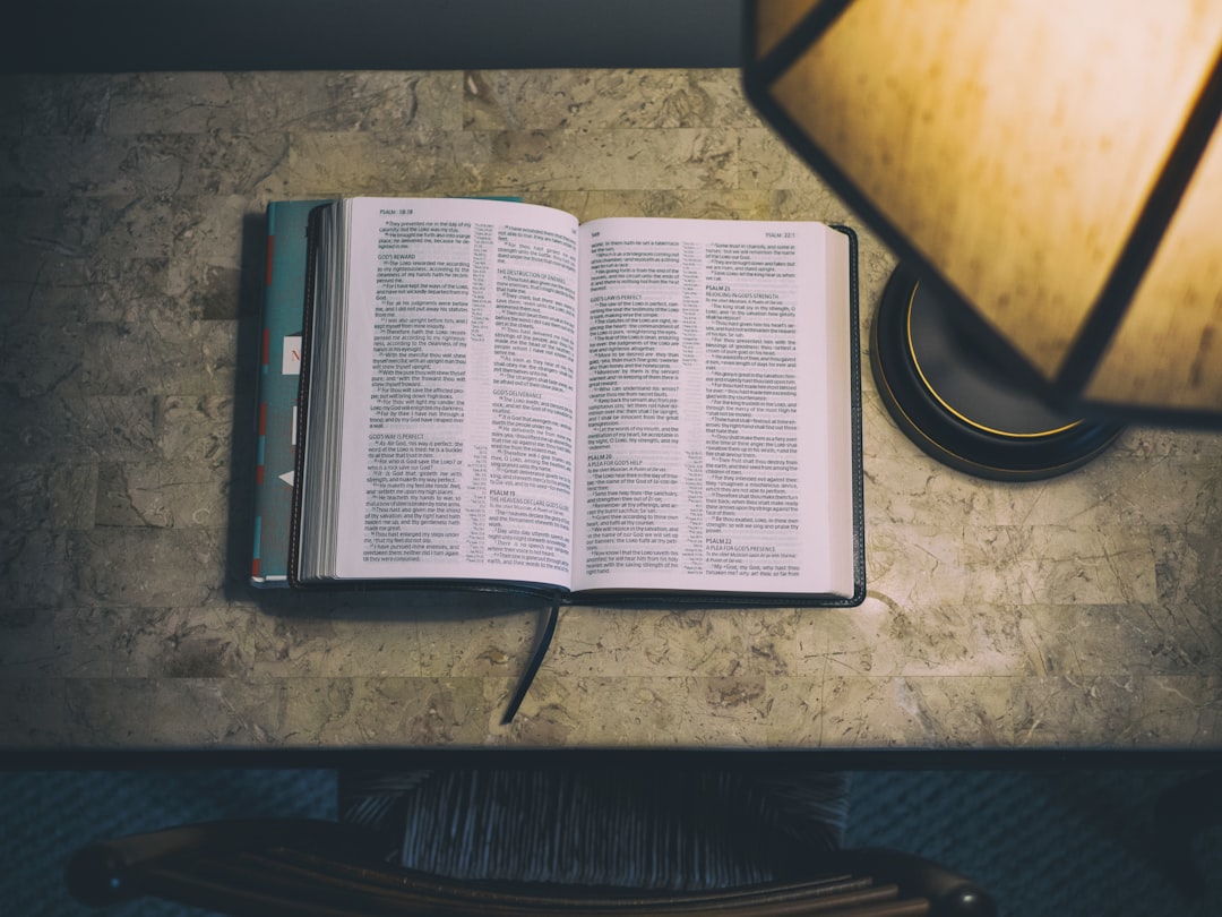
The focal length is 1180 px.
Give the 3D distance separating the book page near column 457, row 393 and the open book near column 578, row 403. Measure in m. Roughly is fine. Approximately 0.07 meters.
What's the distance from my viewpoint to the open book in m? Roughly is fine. Approximately 0.69 meters.
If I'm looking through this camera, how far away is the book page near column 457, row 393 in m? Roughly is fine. Approximately 0.67 meters.
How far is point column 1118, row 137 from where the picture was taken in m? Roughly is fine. Approximately 0.35 meters.
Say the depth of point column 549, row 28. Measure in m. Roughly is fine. Approximately 0.81 meters.
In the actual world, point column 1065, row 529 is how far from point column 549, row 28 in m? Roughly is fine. Approximately 0.47 meters.
